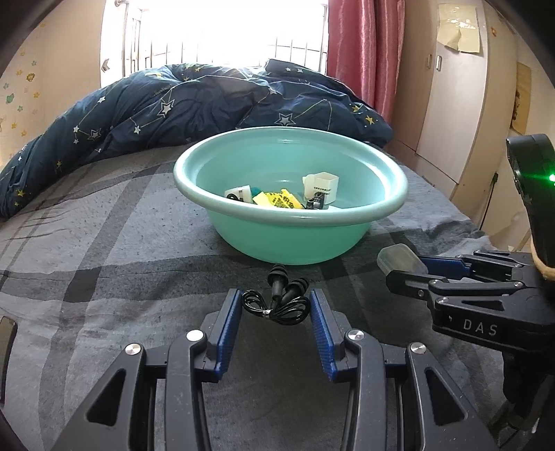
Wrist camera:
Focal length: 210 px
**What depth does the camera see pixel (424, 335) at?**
Roughly 0.155m

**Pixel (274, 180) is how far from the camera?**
Roughly 0.346m

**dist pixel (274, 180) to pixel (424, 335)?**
Roughly 0.309m

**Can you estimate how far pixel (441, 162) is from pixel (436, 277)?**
Roughly 1.105m

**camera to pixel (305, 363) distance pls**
Roughly 0.148m

